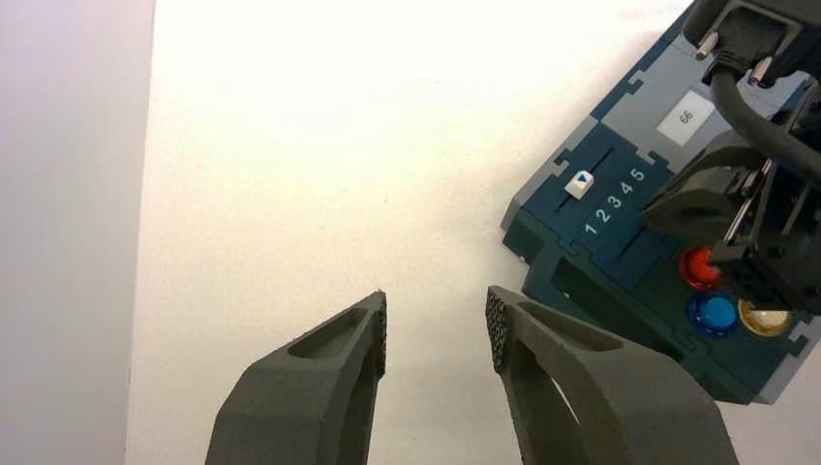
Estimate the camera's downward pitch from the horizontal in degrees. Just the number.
73

